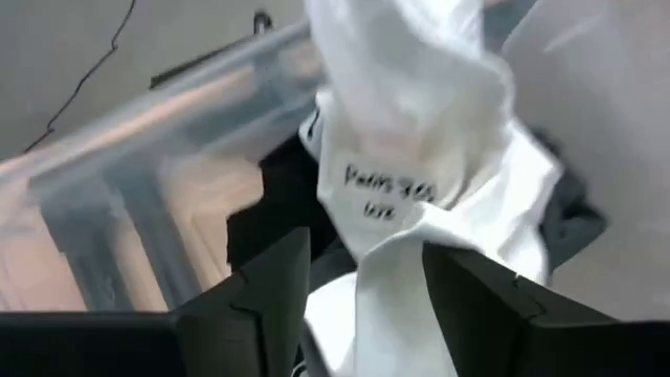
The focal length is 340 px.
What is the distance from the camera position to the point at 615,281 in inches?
10.26

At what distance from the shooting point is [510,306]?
0.202 ft

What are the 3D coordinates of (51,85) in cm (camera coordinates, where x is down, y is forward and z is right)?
(-33.8, 106.5, -90.8)

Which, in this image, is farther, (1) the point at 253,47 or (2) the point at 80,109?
(2) the point at 80,109

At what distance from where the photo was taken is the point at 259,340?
58 millimetres

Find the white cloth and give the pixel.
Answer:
[389, 241]

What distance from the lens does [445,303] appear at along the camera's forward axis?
0.09 meters

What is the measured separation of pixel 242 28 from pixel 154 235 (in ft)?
3.33

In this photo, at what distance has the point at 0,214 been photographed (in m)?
0.26

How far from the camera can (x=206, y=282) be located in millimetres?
258

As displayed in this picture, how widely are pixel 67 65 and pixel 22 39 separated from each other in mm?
161

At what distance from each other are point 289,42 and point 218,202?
136 millimetres

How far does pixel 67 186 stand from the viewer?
25.7 cm

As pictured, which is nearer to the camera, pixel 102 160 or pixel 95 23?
pixel 102 160

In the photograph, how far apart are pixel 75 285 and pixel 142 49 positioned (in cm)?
106.1

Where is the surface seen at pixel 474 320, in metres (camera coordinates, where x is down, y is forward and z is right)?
(0.028, 0.074, 0.030)

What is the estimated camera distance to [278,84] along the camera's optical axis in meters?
0.26
